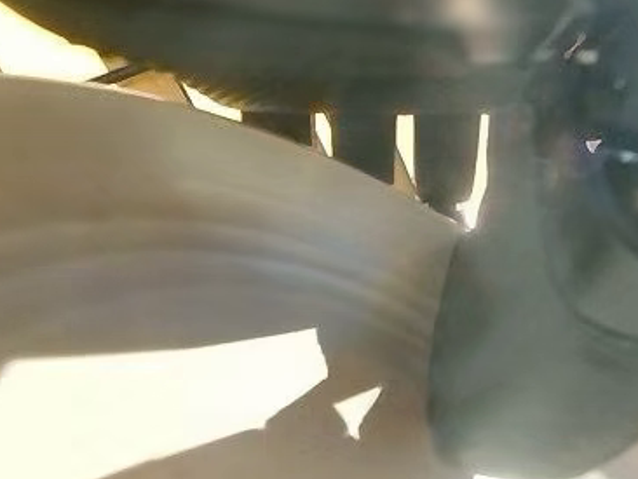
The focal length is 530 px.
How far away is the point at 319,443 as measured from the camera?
0.292 ft

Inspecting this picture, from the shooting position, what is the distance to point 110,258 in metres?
0.090

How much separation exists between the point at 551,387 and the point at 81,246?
74 mm

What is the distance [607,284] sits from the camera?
6.4 cm

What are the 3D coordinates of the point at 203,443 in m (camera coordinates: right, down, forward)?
(-0.017, 0.032, 0.086)

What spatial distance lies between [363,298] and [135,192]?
0.131 ft

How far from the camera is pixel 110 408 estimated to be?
86 millimetres

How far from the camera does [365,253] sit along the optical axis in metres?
0.095

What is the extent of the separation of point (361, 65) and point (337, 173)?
23 mm

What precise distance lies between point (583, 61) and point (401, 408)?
6.5 cm

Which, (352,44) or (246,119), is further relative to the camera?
(246,119)

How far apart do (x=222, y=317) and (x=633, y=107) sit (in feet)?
0.232

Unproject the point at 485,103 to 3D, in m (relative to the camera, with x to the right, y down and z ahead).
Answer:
(0.024, -0.020, 0.074)

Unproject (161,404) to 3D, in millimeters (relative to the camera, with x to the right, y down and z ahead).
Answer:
(-24, 26, 87)

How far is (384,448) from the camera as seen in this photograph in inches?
3.57

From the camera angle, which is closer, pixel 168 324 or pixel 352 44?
pixel 352 44

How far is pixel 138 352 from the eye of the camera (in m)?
0.090

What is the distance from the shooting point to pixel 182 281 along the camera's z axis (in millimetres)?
93

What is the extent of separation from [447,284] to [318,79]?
0.141 ft

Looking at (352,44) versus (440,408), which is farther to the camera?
(440,408)

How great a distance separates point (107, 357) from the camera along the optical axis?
0.088 metres
